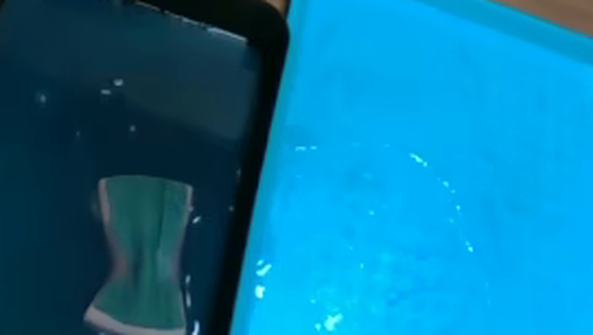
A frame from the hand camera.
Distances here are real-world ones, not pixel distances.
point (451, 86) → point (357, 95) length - 0.079 meters
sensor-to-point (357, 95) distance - 0.510 meters
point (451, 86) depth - 0.537 meters
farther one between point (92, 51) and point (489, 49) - point (489, 49)
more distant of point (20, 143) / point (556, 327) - point (556, 327)
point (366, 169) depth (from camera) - 0.488 meters
